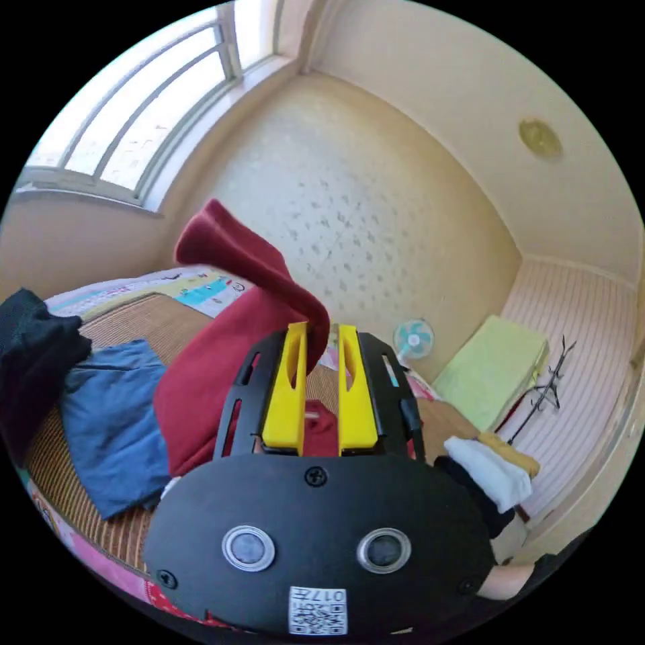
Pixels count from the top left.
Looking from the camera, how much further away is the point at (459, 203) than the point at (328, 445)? Roughly 1.05 meters
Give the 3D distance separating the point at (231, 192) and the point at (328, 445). Roughly 1.73 meters
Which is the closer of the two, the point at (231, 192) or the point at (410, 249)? The point at (231, 192)
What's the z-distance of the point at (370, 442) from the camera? Roughly 0.06 meters
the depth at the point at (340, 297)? Roughly 1.55 meters
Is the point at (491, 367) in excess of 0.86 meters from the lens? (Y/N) Y
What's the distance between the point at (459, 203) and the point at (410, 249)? Roughly 0.91 meters
